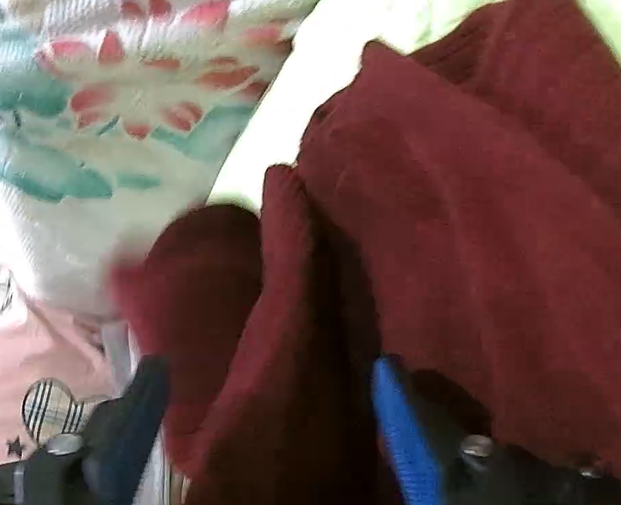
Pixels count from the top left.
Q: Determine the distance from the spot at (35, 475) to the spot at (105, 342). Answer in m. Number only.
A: 0.811
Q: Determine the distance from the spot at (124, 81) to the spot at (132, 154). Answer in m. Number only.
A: 0.102
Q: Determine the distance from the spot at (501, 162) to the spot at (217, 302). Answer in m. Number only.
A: 0.109
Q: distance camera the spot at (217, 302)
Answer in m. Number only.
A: 0.155
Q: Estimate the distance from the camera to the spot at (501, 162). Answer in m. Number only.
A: 0.101
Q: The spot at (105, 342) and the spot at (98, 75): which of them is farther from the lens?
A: spot at (105, 342)
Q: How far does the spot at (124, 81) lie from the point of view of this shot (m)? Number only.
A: 0.339
